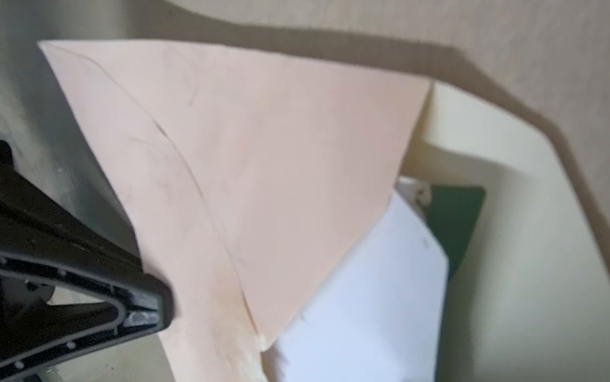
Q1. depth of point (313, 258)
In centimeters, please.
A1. 10.1cm

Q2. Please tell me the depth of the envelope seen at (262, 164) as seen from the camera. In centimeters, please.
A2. 10.4cm

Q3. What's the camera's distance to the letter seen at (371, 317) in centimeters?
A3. 9.2cm

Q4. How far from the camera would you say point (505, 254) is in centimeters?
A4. 6.7cm

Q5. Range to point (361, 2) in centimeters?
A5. 7.5cm

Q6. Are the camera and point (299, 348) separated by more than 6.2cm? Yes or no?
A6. yes

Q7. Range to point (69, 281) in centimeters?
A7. 15.9cm

